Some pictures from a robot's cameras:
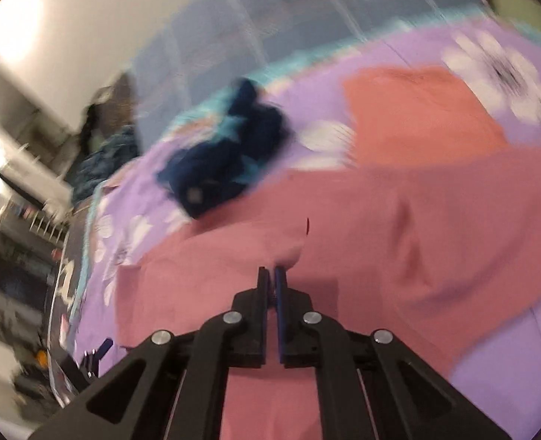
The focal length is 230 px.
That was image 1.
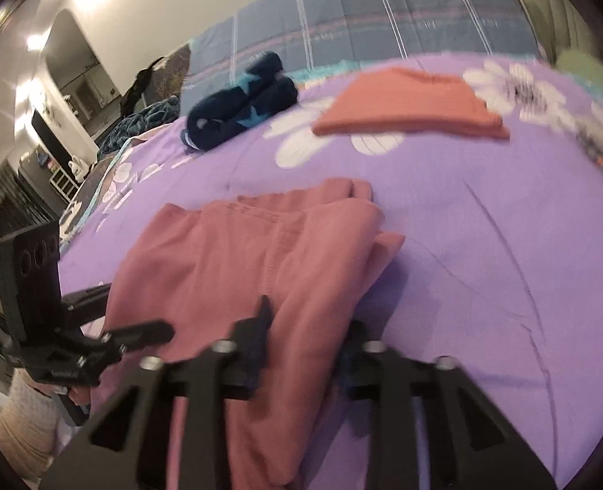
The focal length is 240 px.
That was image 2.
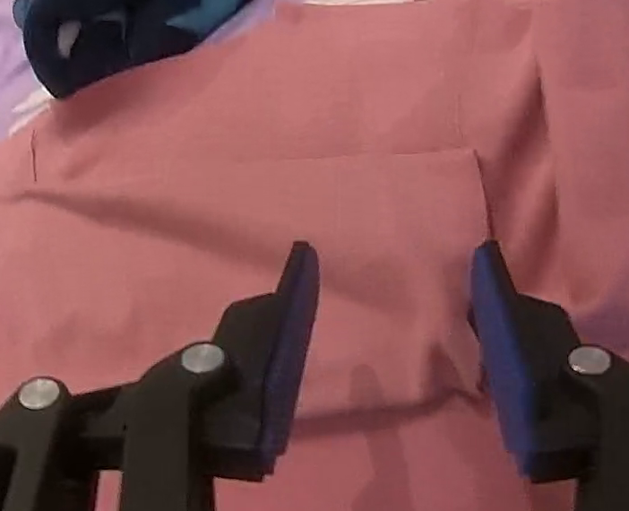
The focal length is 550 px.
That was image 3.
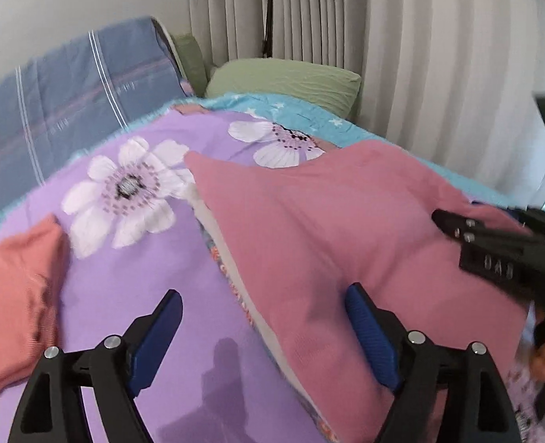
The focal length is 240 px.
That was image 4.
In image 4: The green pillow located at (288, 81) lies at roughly 57.2 centimeters from the camera.
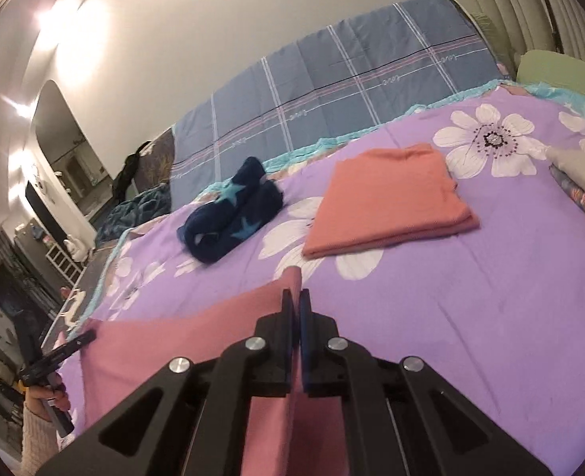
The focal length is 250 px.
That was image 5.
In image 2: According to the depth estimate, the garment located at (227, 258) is 15.9 centimeters from the camera.
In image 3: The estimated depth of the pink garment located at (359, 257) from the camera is 16.9 centimeters.
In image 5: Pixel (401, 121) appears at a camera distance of 47.4 centimeters.
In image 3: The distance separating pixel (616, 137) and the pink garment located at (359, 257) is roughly 8.3 centimeters.
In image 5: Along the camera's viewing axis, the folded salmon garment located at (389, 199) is 27.0 centimeters out.
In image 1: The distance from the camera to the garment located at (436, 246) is 12.8 centimeters.
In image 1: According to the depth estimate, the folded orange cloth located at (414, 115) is 20.3 centimeters from the camera.
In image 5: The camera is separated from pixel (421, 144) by 37.9 centimeters.
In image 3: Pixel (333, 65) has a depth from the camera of 20.5 centimeters.
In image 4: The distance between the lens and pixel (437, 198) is 15.9 centimeters.
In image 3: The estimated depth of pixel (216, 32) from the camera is 27.8 centimeters.
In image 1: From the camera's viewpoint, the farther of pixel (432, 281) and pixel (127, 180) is pixel (127, 180).
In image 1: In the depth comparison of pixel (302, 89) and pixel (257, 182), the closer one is pixel (257, 182).
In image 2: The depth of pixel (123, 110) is 109.2 centimeters.
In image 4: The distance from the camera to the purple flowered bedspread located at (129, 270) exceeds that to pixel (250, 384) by 7.8 centimeters.
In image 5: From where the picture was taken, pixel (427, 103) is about 62.0 centimeters away.
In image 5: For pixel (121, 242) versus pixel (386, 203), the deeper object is pixel (121, 242).
